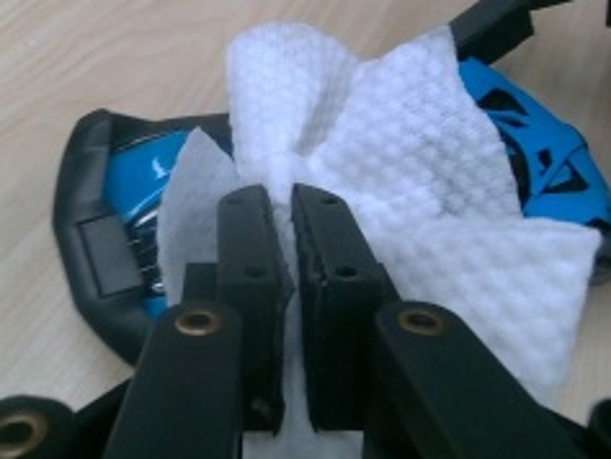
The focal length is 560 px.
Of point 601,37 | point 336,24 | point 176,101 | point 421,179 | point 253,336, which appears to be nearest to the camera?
point 253,336

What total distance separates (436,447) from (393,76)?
0.285 ft

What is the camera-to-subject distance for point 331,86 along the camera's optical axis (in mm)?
118

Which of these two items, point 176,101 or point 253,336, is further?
point 176,101

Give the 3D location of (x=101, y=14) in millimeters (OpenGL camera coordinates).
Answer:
(-70, 75, -182)

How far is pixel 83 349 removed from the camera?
0.13 metres

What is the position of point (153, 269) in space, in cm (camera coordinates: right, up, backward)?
(-2.9, -0.8, -10.5)

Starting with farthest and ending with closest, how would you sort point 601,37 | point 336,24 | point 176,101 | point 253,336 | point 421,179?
1. point 601,37
2. point 336,24
3. point 176,101
4. point 421,179
5. point 253,336

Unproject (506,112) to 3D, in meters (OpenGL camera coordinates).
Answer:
(0.057, 0.034, -0.169)

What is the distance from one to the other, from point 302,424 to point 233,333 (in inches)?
1.08

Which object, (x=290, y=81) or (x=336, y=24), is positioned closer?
(x=290, y=81)

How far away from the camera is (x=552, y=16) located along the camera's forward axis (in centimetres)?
23.7

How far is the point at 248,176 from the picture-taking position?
10.2 cm

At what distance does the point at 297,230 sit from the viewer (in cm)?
9.4

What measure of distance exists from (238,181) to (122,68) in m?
0.09

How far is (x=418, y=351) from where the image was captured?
2.58 inches

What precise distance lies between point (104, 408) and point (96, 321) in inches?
1.63

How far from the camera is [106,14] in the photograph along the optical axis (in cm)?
18.2

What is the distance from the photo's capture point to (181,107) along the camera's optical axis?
170 mm

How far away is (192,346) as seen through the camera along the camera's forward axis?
0.210 feet

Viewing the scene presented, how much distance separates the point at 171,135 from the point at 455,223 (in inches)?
2.60

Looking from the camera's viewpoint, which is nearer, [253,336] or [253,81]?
[253,336]

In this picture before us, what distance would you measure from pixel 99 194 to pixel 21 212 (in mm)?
43
